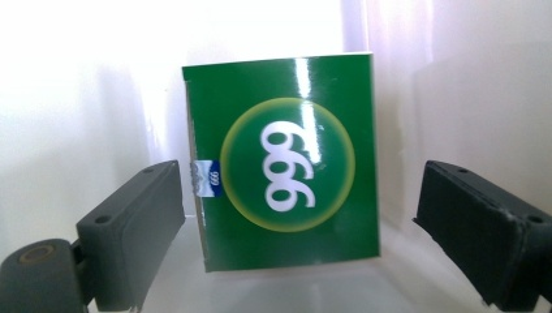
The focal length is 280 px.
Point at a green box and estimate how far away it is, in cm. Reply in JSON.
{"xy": [283, 134], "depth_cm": 11.2}
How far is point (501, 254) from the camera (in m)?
0.064
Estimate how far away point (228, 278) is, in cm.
20.3
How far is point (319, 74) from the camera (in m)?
0.110
